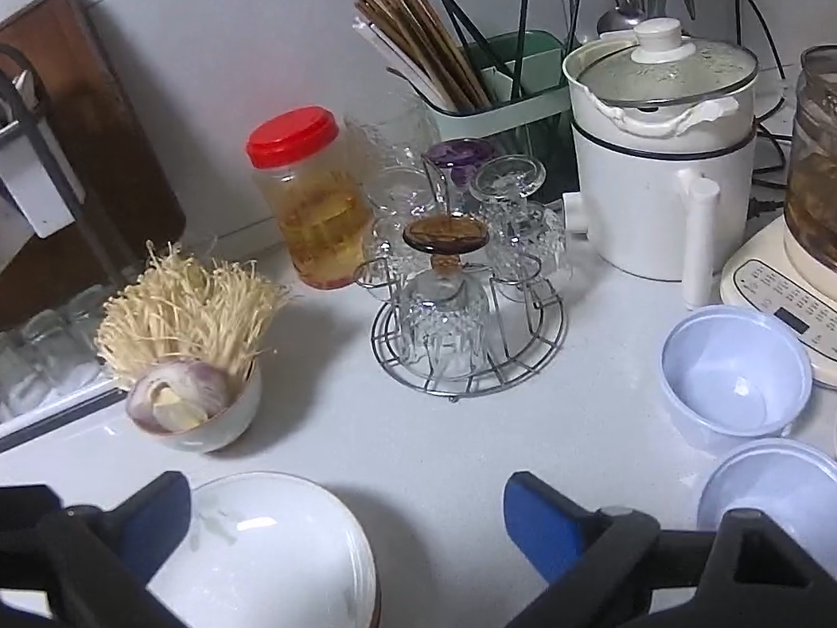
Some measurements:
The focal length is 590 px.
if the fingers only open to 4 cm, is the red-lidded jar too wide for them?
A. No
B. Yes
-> B. Yes
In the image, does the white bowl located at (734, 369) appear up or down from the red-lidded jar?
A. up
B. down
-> B. down
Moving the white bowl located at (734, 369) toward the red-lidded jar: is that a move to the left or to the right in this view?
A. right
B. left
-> B. left
